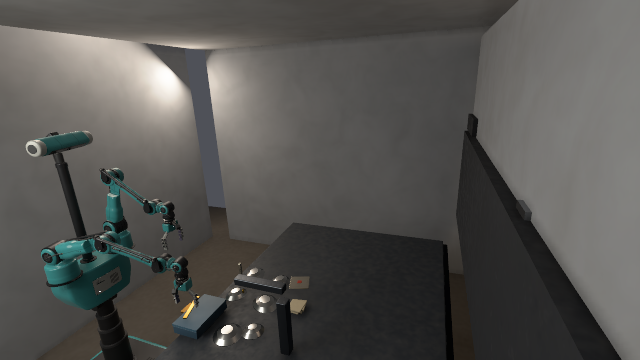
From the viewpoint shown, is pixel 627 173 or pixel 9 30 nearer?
pixel 627 173

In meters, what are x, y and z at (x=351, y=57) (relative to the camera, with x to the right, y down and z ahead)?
(0.328, -1.274, 3.250)

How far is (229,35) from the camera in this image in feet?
9.08

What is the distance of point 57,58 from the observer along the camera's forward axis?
260.4 centimetres

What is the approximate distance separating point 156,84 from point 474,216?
11.456 ft

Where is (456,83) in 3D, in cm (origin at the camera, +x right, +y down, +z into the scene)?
(130.8, -92.5, 299.4)

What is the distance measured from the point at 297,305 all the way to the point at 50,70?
274.5 cm

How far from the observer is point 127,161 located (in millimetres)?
3267

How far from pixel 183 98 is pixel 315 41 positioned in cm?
183.3

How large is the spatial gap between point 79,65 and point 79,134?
4.490 feet

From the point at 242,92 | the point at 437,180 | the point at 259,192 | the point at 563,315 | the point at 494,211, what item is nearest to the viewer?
the point at 563,315

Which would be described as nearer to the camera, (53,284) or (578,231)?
(578,231)

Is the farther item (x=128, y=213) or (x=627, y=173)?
(x=128, y=213)

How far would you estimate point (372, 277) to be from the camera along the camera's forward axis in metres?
2.11

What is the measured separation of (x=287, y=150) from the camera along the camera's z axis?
12.528ft

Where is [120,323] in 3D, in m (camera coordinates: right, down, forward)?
(-1.363, 0.980, 2.134)

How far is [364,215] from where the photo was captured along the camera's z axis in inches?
146.56

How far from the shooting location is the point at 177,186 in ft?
12.92

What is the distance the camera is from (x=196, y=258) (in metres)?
4.06

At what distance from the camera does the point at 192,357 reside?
153.9 cm

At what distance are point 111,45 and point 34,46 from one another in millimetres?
666

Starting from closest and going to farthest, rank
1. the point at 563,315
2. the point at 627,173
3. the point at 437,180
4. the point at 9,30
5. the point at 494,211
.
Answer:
the point at 627,173 → the point at 563,315 → the point at 494,211 → the point at 9,30 → the point at 437,180

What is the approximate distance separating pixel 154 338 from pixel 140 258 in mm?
1611
